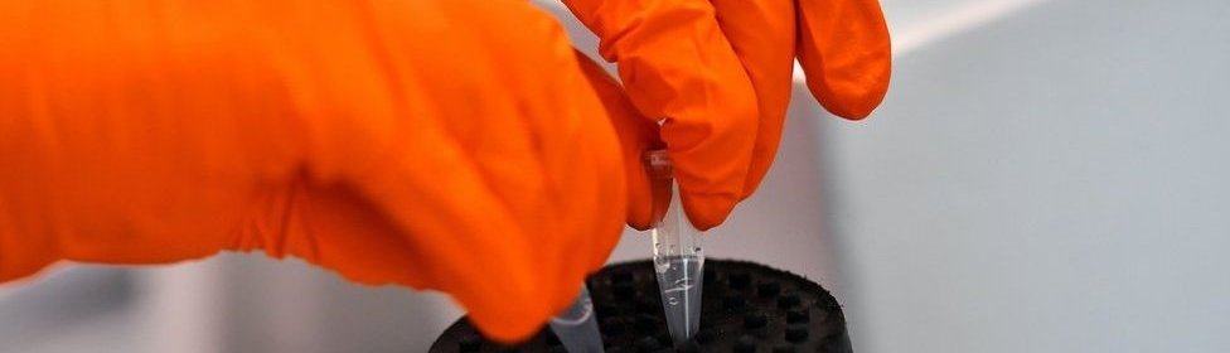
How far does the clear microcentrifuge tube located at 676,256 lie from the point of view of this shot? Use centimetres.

33.3

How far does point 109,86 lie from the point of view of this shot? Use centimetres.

23.2

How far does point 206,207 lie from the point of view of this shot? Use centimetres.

23.9

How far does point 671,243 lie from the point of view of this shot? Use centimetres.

33.1

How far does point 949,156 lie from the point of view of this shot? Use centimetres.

42.4

